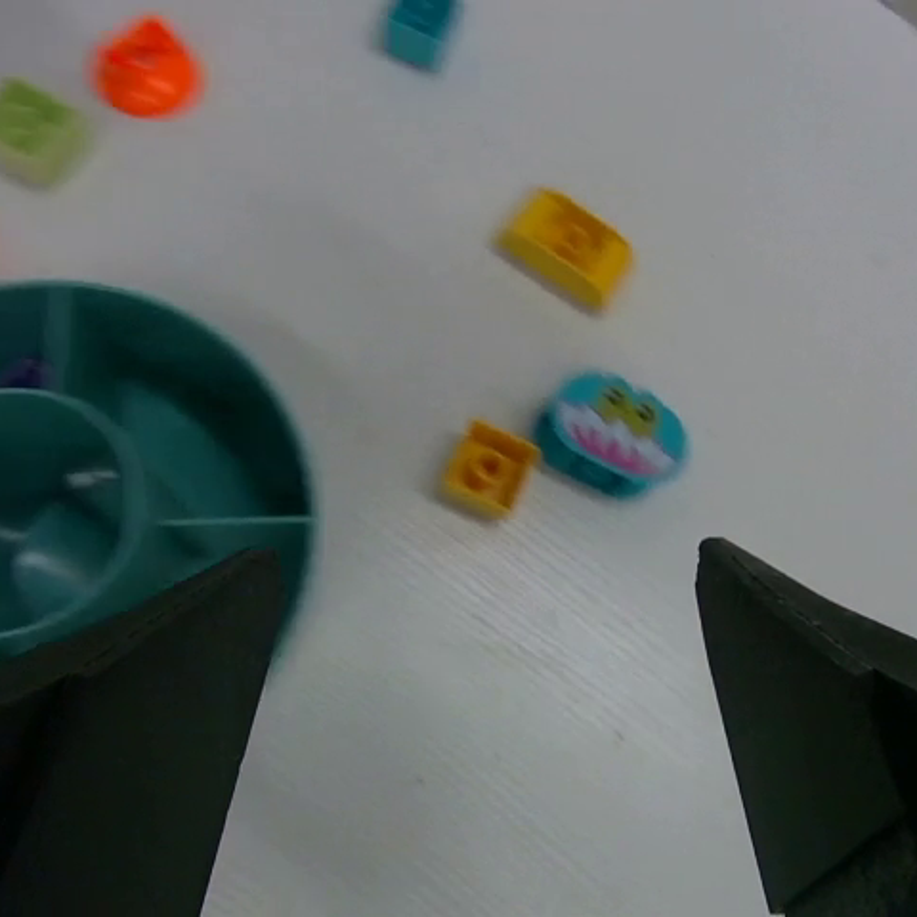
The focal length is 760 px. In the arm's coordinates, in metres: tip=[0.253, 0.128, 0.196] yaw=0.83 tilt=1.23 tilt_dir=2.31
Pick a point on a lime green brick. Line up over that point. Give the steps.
Lime green brick: pixel (27, 134)
Where the gripper would land: (408, 651)
Offset right in the image ≈ -0.168 m
Offset up in the image ≈ 0.203 m
Image right, in the arm's axes = (cos(yaw), sin(yaw)) = (cos(0.83), sin(0.83)) = (0.675, 0.738)
Image up, in the arm's axes = (-sin(yaw), cos(yaw)) = (-0.738, 0.675)
Move = offset right × image right + offset up × image up = -0.168 × (0.675, 0.738) + 0.203 × (-0.738, 0.675) = (-0.263, 0.013) m
Goal = tip + move = (0.253, 0.128) + (-0.263, 0.013) = (-0.010, 0.141) m
Distance to move = √((-0.263)² + 0.013²) = 0.263 m
Lined up before the move (within 0.02 m)? 0.263 ≥ 0.02, so no
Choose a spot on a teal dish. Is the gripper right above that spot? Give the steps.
Teal dish: pixel (62, 497)
Where the gripper would land: (408, 651)
Offset right in the image ≈ -0.121 m
Offset up in the image ≈ 0.041 m
Image right, in the arm's axes = (cos(yaw), sin(yaw)) = (cos(0.83), sin(0.83)) = (0.675, 0.738)
Image up, in the arm's axes = (-sin(yaw), cos(yaw)) = (-0.738, 0.675)
Move = offset right × image right + offset up × image up = -0.121 × (0.675, 0.738) + 0.041 × (-0.738, 0.675) = (-0.112, -0.062) m
Goal = tip + move = (0.253, 0.128) + (-0.112, -0.062) = (0.141, 0.066) m
Distance to move = √((-0.112)² + (-0.062)²) = 0.128 m
Lined up (within 0.02 m)? 0.128 ≥ 0.02, so no
